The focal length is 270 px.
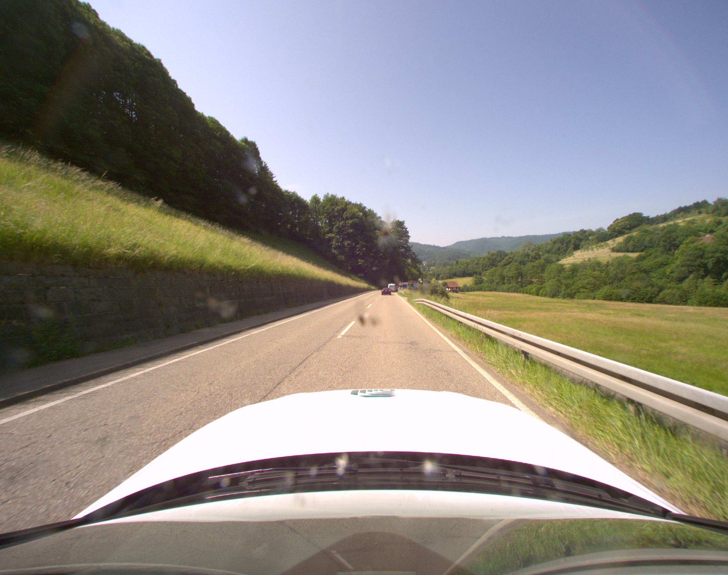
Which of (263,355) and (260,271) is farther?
(260,271)

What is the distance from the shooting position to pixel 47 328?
5359 mm

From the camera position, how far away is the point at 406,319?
12.9m

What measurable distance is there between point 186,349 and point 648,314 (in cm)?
8727

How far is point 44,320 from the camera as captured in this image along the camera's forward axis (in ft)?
18.0

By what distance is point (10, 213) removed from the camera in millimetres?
5535

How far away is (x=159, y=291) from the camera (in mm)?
8368

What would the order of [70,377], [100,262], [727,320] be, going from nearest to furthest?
[70,377] < [100,262] < [727,320]

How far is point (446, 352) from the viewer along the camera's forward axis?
21.5 feet

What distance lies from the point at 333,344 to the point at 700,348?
160 feet

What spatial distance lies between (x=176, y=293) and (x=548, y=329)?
54.1 meters

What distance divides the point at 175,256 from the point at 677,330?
61.2 metres

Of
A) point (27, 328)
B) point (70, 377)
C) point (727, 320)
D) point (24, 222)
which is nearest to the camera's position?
point (70, 377)

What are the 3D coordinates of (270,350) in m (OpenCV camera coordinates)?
(-2.46, 1.58, 6.80)

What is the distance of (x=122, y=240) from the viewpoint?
7.97 metres

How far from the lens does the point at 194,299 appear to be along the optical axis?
9.88 metres

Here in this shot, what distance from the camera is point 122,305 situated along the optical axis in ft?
23.5

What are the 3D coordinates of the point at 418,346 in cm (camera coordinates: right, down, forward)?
(127, 154, 698)

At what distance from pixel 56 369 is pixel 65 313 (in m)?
1.38

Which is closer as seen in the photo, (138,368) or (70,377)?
(70,377)

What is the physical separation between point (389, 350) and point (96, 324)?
693cm

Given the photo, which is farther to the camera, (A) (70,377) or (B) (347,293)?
(B) (347,293)

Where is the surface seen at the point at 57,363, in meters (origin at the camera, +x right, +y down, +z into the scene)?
(-6.14, 1.51, 5.36)
